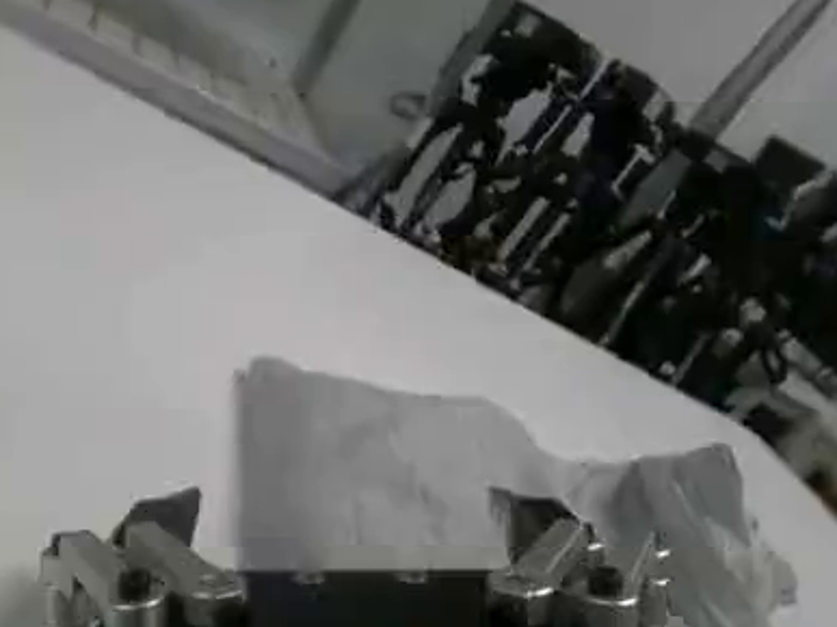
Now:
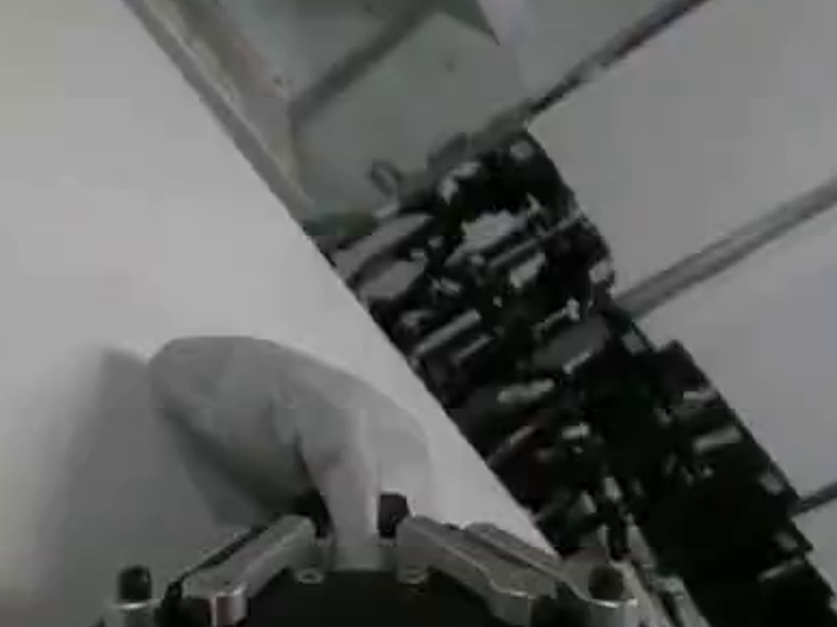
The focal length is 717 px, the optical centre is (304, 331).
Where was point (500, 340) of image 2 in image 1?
[579, 212]
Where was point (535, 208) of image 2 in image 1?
[561, 75]
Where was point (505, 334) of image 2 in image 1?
[580, 205]
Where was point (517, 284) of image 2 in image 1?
[575, 153]
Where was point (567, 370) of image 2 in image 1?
[659, 215]
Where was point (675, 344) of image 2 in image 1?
[772, 140]
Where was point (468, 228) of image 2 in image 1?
[504, 122]
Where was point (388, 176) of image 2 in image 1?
[408, 103]
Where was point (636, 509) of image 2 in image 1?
[787, 322]
